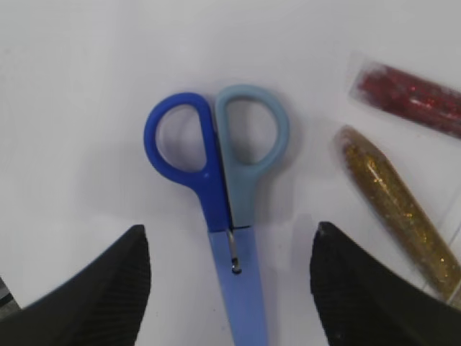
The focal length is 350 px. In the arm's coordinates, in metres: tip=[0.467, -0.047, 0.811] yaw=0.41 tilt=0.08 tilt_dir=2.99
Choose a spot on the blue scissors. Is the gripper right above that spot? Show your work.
Blue scissors: at (220, 187)
Spot straight below the gripper: (231, 209)
Gap right in the picture: about -0.004 m
Gap up in the picture: about 0.008 m
Picture right, in the arm's axes = (cos(yaw), sin(yaw)) = (cos(0.41), sin(0.41)) = (0.917, 0.399)
Picture up, in the arm's axes = (-sin(yaw), cos(yaw)) = (-0.399, 0.917)
Move = gap right * picture right + gap up * picture up = -0.004 * (0.917, 0.399) + 0.008 * (-0.399, 0.917) = (-0.007, 0.006) m
Target = tip + move = (0.467, -0.047) + (-0.007, 0.006) = (0.460, -0.041) m
Length of the move = sqrt((-0.007)^2 + 0.006^2) = 0.009 m
Lined up (within 0.02 m)? 0.009 < 0.02, so yes
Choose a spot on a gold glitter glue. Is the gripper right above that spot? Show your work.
Gold glitter glue: at (396, 209)
Spot straight below the gripper: (231, 209)
Gap right in the picture: about 0.060 m
Gap up in the picture: about 0.005 m
Picture right, in the arm's axes = (cos(yaw), sin(yaw)) = (cos(0.41), sin(0.41)) = (0.917, 0.399)
Picture up, in the arm's axes = (-sin(yaw), cos(yaw)) = (-0.399, 0.917)
Move = gap right * picture right + gap up * picture up = 0.060 * (0.917, 0.399) + 0.005 * (-0.399, 0.917) = (0.053, 0.029) m
Target = tip + move = (0.467, -0.047) + (0.053, 0.029) = (0.520, -0.018) m
Length of the move = sqrt(0.053^2 + 0.029^2) = 0.060 m
Lined up (within 0.02 m)? 0.060 >= 0.02, so no
